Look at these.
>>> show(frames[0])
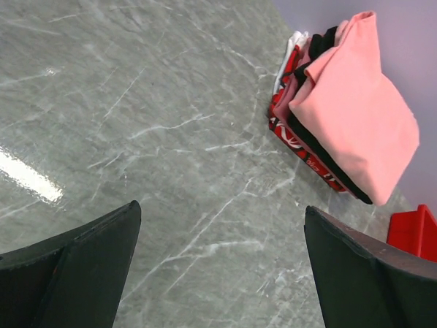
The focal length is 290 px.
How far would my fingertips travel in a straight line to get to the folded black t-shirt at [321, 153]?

35.1 cm

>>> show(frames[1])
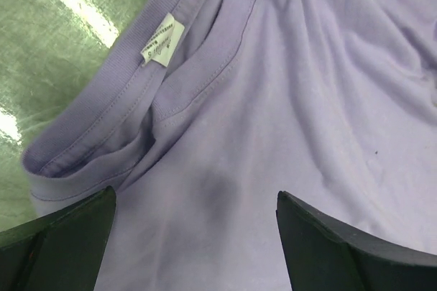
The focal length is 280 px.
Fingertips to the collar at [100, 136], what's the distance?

6.4 cm

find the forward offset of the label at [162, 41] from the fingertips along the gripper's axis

7.3 cm

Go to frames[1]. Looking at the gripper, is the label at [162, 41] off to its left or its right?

left

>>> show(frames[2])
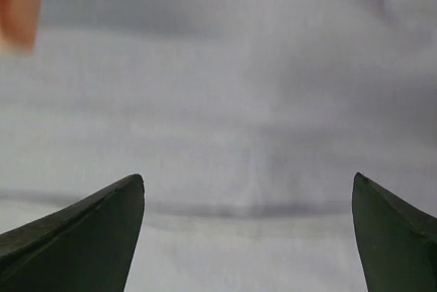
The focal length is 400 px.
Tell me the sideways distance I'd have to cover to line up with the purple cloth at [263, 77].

right 0.7 cm

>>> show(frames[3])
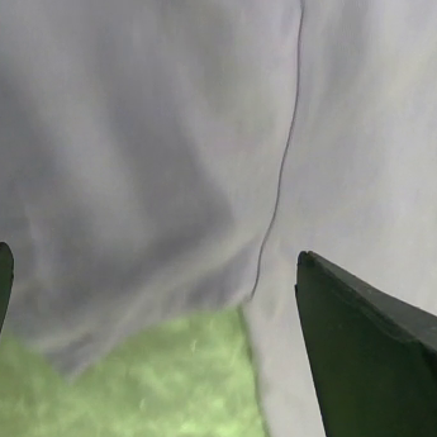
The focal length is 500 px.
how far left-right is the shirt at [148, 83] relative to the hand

left 0.2 cm

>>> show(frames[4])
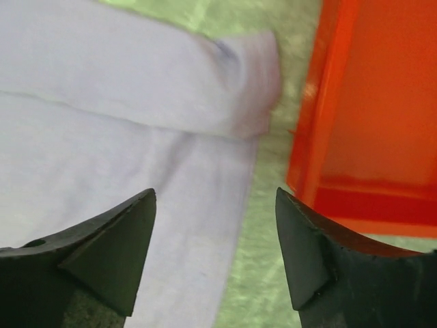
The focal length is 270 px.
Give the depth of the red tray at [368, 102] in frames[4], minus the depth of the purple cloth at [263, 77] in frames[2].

7.2 cm

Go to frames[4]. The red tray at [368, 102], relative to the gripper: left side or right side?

right

